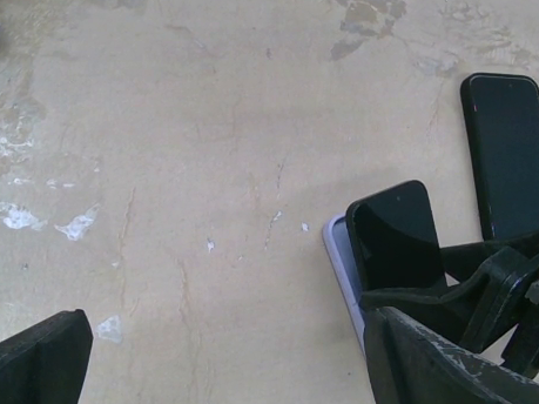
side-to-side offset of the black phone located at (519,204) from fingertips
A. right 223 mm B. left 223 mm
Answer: A.
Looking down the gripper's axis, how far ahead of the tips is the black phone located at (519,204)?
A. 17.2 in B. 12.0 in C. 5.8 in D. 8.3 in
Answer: D.
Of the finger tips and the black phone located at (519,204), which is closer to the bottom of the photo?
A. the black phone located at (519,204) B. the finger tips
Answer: B.
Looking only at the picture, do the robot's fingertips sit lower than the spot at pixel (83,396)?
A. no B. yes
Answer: A.
